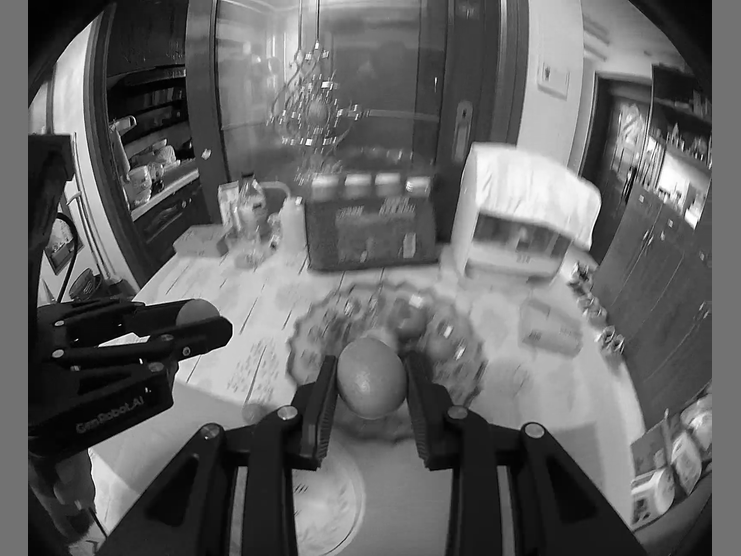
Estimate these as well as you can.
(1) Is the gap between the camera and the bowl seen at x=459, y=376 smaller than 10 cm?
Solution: No.
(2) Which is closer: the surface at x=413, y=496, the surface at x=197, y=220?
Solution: The surface at x=413, y=496.
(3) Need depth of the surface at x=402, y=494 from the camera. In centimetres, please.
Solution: Somewhere near 25 cm.
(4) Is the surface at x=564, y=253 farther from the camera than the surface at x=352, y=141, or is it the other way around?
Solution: The surface at x=352, y=141 is deeper.
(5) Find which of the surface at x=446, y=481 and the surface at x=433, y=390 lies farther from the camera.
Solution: I'd go with the surface at x=446, y=481.
